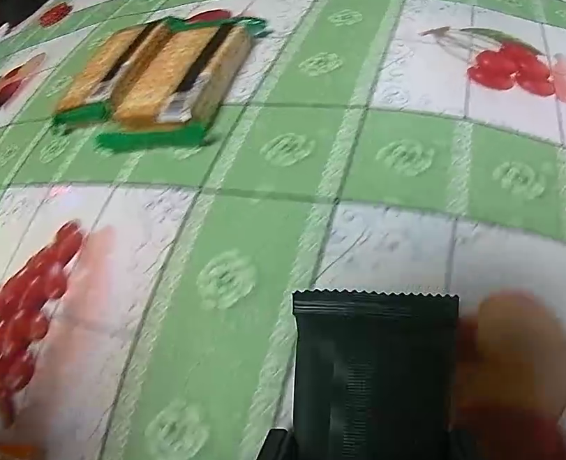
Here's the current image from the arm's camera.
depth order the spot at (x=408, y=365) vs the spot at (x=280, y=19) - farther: the spot at (x=280, y=19)
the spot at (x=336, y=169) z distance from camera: 17.7cm
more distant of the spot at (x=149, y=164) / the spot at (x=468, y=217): the spot at (x=149, y=164)
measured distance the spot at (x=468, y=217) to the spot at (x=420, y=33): 14.1cm
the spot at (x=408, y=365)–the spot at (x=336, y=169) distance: 9.9cm
